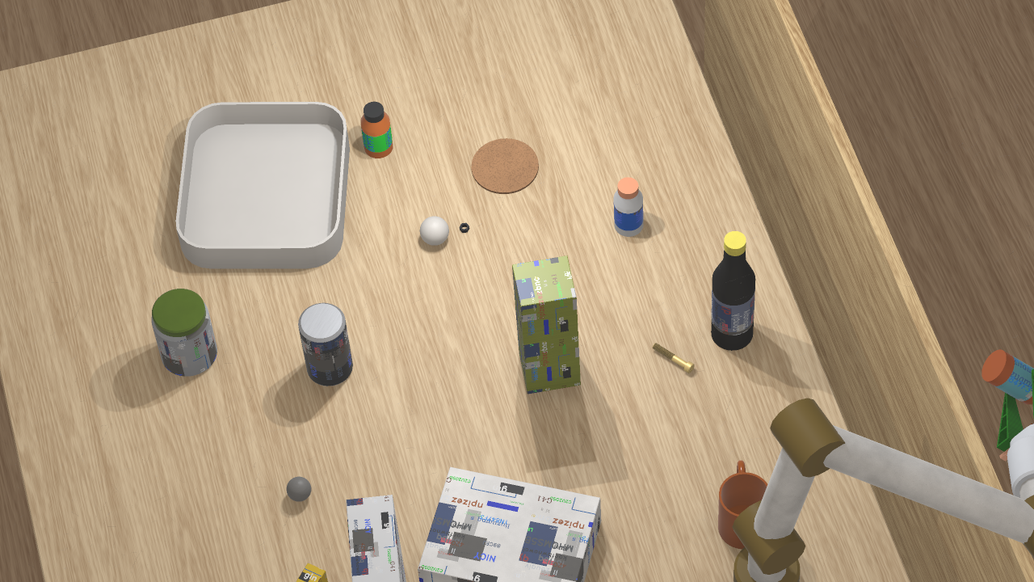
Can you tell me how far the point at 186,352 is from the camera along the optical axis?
4.050 metres

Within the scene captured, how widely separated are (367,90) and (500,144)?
0.233 meters

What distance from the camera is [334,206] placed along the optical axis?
425.9 cm

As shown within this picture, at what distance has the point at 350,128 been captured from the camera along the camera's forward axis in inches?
170.97

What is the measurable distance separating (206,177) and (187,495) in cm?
54.5

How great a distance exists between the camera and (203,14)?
5.529 metres

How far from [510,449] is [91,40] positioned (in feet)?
6.011

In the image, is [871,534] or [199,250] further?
[199,250]

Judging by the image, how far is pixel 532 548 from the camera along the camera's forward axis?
12.635ft

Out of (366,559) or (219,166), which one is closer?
(366,559)

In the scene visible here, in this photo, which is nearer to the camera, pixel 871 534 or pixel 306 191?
pixel 871 534

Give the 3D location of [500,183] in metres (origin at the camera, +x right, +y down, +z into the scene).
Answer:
(-0.025, -0.159, 4.268)

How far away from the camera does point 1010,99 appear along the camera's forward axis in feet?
17.480

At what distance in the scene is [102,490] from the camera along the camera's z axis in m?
4.007

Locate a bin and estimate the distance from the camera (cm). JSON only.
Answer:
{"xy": [263, 185], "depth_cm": 428.7}

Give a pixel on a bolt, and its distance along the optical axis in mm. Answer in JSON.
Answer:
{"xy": [674, 358], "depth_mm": 4073}

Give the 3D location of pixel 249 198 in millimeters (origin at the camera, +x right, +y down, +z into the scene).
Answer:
(-398, -137, 4274)

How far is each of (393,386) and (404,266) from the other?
20.7 cm

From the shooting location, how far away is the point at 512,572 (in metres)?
3.832
